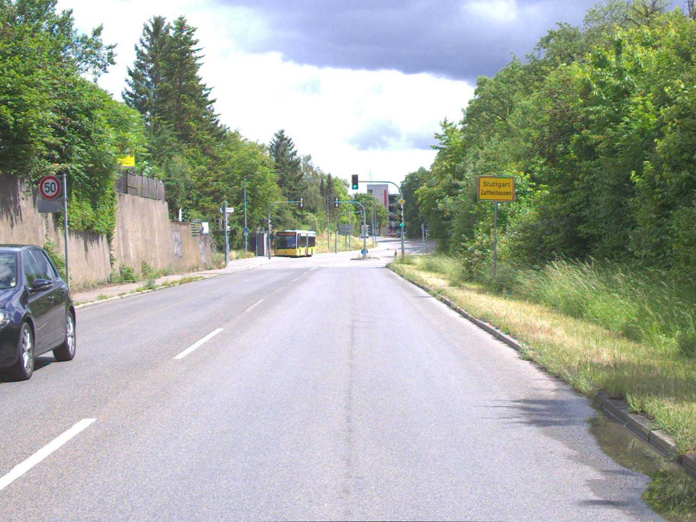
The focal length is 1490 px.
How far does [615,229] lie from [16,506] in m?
29.9

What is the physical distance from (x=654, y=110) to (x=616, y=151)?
328 cm

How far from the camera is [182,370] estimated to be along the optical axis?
16.6 metres

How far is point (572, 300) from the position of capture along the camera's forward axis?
2944 centimetres

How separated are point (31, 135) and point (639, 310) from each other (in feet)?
62.9

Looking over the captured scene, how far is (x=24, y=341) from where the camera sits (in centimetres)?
1624

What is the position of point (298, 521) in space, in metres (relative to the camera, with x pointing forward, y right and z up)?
(8.06, -0.27, -1.40)

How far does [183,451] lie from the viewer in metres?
10.6

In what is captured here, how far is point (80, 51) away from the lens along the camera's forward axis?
4643 cm

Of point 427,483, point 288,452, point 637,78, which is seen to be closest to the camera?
point 427,483

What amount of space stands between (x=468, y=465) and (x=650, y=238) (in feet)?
72.2

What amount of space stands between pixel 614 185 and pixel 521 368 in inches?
762

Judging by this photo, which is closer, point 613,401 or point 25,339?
point 613,401

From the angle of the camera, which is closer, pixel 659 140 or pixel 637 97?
pixel 659 140

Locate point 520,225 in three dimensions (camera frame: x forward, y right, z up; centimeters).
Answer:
(4836, 561, 114)

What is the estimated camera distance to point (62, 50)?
43.9 metres

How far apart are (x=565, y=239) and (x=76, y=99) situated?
14657mm

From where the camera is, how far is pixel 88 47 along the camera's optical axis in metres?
45.6

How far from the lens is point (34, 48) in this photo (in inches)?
1519

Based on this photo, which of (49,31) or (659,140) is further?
(49,31)

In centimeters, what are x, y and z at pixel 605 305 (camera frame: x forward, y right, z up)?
(2570, 446, -77)

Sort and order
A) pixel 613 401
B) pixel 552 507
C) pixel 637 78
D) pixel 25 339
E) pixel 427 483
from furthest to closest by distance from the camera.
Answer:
pixel 637 78 > pixel 25 339 > pixel 613 401 > pixel 427 483 > pixel 552 507

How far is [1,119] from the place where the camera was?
119 feet
